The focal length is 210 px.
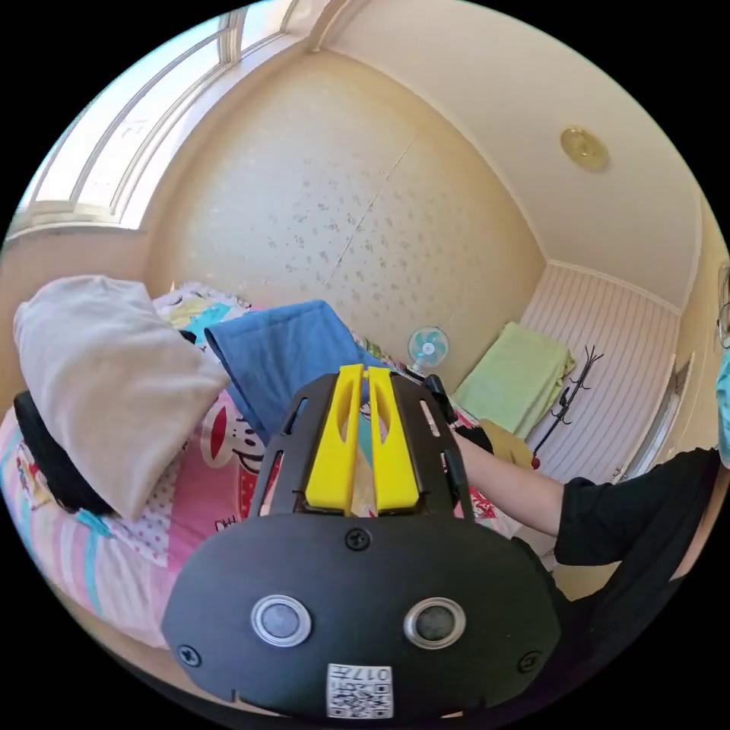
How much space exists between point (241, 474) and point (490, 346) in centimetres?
285.6

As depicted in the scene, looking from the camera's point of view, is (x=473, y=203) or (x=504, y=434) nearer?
(x=504, y=434)

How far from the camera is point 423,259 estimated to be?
172.8cm

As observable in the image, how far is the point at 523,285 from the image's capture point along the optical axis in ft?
7.355

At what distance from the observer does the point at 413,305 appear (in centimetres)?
191.4

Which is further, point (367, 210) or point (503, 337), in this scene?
point (503, 337)

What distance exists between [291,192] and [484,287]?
6.804ft

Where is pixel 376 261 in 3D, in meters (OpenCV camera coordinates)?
(0.066, -0.908, 1.610)

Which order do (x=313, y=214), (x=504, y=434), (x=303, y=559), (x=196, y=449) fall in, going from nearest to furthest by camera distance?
(x=303, y=559), (x=196, y=449), (x=504, y=434), (x=313, y=214)

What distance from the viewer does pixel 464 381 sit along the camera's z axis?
102.26 inches

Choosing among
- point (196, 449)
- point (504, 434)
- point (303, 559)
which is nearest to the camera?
point (303, 559)

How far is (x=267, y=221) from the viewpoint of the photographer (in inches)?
46.53

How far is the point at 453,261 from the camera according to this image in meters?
1.822

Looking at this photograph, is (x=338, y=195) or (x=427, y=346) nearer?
(x=338, y=195)

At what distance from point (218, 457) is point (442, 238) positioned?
2160 mm

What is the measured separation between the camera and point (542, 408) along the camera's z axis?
6.145 feet

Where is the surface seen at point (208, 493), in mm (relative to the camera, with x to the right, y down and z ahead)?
(-288, 217, 284)

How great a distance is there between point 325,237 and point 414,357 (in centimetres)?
128.3

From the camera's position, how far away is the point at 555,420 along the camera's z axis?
1.846 meters

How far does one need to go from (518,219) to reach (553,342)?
1.512 m

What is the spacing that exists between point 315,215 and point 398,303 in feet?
3.323

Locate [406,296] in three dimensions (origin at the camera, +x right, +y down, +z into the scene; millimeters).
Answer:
(341, -694, 1853)

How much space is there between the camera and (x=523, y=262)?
2.081 metres
